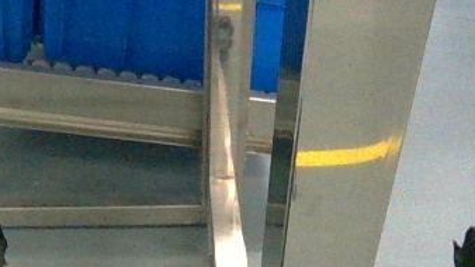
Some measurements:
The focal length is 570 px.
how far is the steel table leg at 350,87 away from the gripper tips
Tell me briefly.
About 102mm straight-line.
